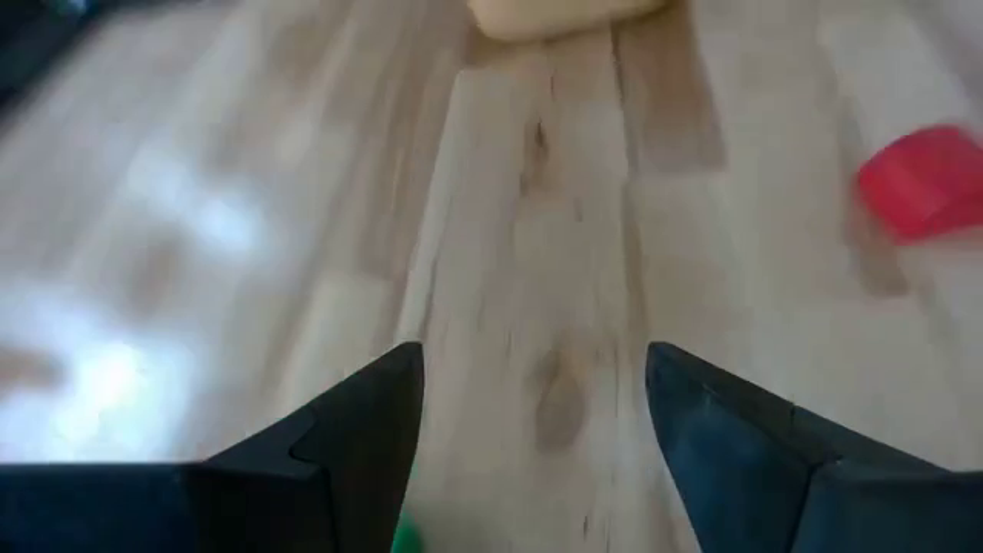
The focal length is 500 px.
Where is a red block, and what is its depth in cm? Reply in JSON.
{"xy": [919, 182], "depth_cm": 15.6}
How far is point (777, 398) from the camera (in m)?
0.079
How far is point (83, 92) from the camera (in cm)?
37.2
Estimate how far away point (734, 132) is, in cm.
19.7
